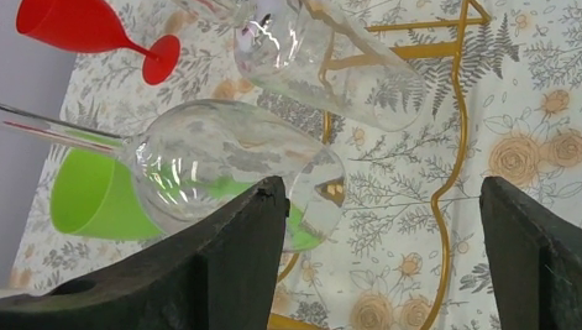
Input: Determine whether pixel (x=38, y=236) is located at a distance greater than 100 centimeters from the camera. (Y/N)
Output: N.
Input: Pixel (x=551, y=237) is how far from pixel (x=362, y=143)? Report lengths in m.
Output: Straight line: 0.407 meters.
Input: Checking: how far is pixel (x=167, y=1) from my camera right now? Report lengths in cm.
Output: Its depth is about 79.4 centimeters.
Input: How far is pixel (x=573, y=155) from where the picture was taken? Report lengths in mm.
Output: I'd estimate 363 millimeters.
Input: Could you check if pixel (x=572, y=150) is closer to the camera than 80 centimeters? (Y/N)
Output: Y.
